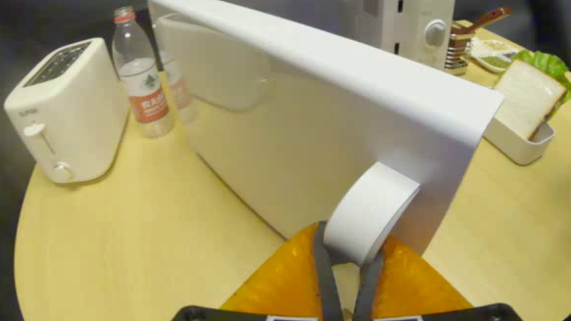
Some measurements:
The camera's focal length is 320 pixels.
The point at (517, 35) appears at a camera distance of 33 inches.
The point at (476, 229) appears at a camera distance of 13 inches.
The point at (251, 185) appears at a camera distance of 12 inches.
